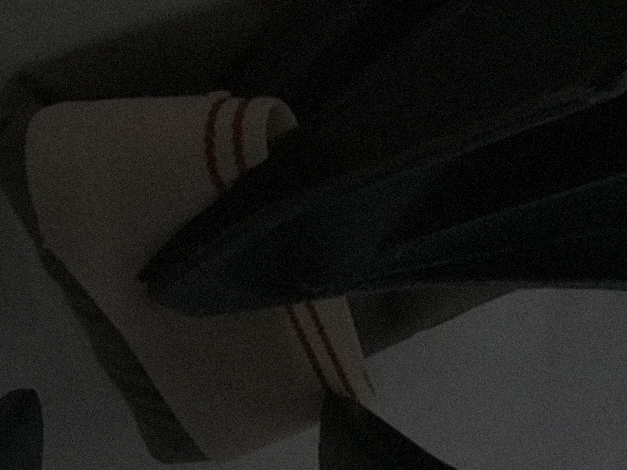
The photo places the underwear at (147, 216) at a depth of 116mm.
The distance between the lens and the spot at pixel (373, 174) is 101mm.
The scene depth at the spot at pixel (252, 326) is 133mm.
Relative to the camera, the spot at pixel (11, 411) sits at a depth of 116mm.
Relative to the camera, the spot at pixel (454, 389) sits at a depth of 228mm.
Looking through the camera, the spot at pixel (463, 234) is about 119mm away.
